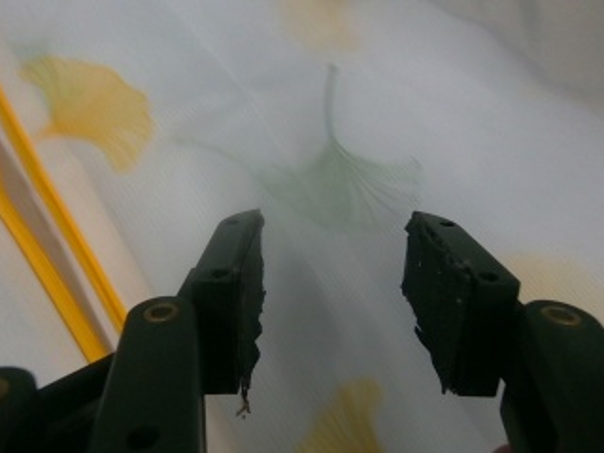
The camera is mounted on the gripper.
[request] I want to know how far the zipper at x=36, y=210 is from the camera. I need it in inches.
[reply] 5.6 in
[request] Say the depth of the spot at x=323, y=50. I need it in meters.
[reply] 0.171 m
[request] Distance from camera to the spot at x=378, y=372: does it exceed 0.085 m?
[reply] yes
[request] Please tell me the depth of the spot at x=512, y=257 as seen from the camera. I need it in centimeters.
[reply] 15.3 cm
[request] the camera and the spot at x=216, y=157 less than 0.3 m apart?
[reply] yes
